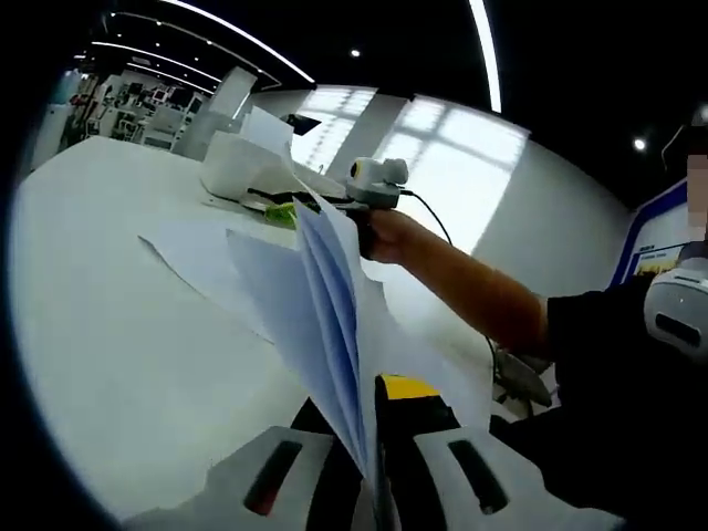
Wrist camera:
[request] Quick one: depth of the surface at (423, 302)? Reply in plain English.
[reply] In camera coordinates, the surface at (423, 302) has a depth of 21.4 inches.
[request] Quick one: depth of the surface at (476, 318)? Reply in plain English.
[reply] In camera coordinates, the surface at (476, 318) has a depth of 12.0 inches.
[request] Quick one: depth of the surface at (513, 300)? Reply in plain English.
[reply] In camera coordinates, the surface at (513, 300) has a depth of 11.4 inches.
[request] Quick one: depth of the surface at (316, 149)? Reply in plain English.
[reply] In camera coordinates, the surface at (316, 149) has a depth of 136.9 inches.
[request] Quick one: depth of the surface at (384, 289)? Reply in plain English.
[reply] In camera coordinates, the surface at (384, 289) has a depth of 19.1 inches.
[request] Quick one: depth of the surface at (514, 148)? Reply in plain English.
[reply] In camera coordinates, the surface at (514, 148) has a depth of 83.7 inches.
